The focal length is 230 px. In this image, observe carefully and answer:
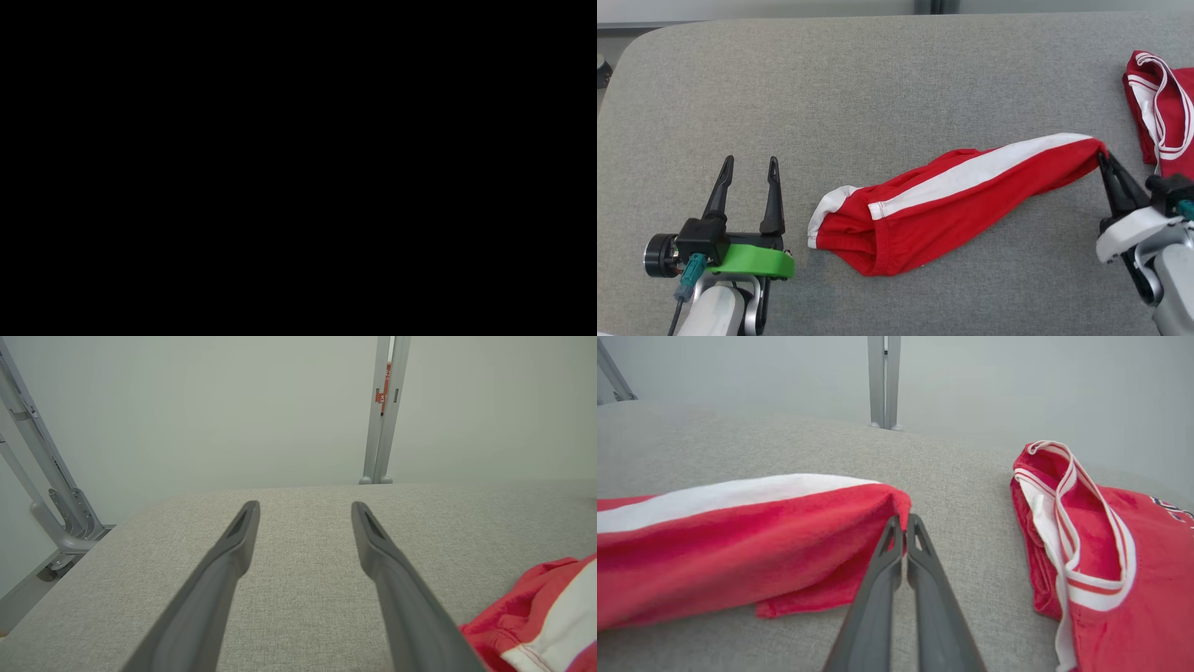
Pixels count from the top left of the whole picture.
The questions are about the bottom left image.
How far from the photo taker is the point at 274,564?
26.0 centimetres

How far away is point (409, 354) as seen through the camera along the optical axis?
559mm

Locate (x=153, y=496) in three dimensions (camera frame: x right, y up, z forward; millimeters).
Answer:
(-493, 1, 768)

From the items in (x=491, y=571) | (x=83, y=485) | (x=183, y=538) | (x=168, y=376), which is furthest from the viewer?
(x=83, y=485)

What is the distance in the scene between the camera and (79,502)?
775 millimetres

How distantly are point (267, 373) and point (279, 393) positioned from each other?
56 millimetres

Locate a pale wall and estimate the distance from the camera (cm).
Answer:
(209,406), 62.2 cm

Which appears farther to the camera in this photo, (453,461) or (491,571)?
(453,461)

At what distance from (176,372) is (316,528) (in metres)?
0.562

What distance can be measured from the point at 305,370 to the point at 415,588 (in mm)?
621

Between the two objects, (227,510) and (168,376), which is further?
(168,376)

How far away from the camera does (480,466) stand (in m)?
0.714

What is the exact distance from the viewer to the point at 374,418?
25.28 inches

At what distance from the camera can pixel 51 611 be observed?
0.228 m

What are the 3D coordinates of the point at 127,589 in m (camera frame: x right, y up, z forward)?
(-0.187, -0.102, 0.244)

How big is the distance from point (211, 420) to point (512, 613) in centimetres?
69.6

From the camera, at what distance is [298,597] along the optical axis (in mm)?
222

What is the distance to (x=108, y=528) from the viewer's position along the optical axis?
2.769 ft

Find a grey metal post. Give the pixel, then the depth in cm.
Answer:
(390, 406), 62.6 cm
